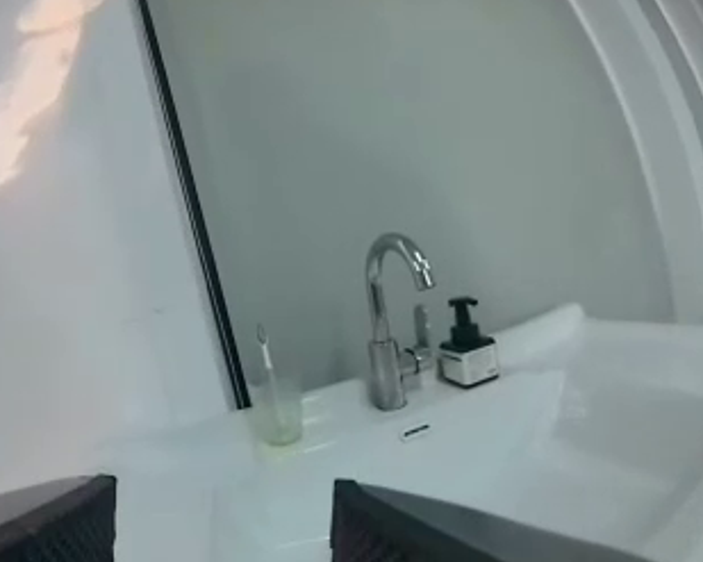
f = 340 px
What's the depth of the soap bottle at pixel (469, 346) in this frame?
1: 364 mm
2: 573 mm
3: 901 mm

2

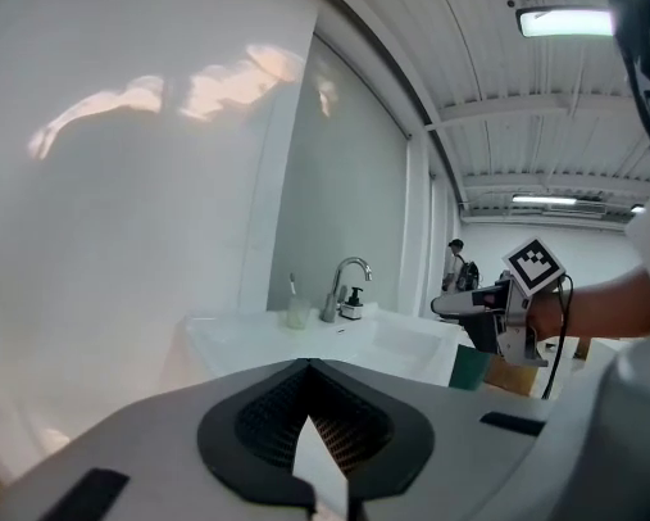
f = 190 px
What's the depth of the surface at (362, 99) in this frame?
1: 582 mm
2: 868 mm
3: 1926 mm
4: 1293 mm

4

